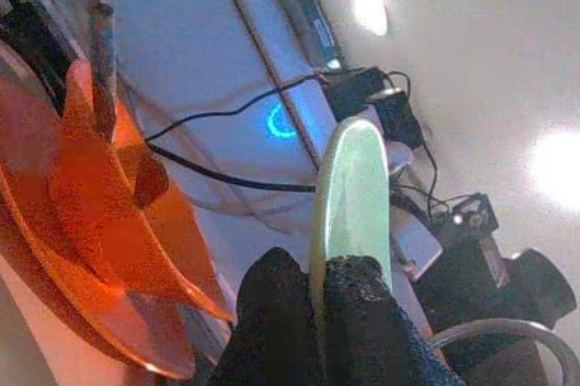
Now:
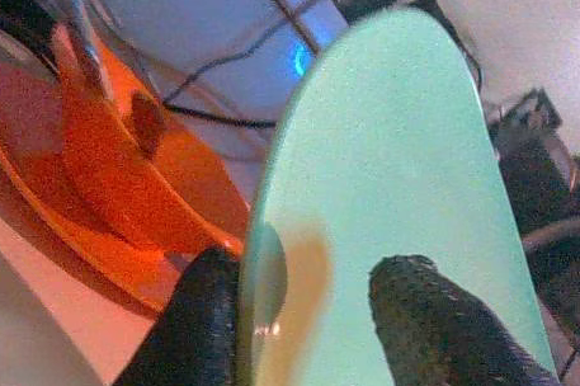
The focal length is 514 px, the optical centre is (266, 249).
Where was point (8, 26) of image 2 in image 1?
[14, 41]
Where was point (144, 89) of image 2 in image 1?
[133, 128]
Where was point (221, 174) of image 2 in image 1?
[189, 221]
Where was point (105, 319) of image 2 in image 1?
[67, 348]
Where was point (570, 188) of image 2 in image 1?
[497, 287]
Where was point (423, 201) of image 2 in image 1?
hidden
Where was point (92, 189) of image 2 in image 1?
[72, 218]
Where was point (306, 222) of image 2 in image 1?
hidden
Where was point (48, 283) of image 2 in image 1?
[22, 306]
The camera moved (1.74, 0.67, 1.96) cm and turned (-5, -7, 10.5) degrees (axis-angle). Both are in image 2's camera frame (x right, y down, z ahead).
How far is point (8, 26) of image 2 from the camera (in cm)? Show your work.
Same point in image 1: (14, 41)
Lens distortion: small
Without the rotation = (14, 41) rotated by (5, 7, -10.5) degrees = (44, 44)
Parallax in x = 44 − 8 = 36 px
Pixels from centre = 44 − 266 = -222 px
Depth = (focal length × move right − pixels from centre × move ahead) / parallax = (514 × 1.74 − (-222) × 1.96) / 36 = (894.36 − (-435.12)) / 36 = 1329.48 / 36 = 36.9 cm
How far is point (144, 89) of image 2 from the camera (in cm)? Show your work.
Same point in image 1: (133, 128)
Lens distortion: small
Without the rotation = (133, 128) rotated by (5, 7, -10.5) degrees = (172, 104)
Parallax in x = 172 − 144 = 28 px
Pixels from centre = 172 − 266 = -94 px
Depth = (focal length × move right − pixels from centre × move ahead) / parallax = (514 × 1.74 − (-94) × 1.96) / 28 = (894.36 − (-184.24)) / 28 = 1078.6 / 28 = 38.5 cm
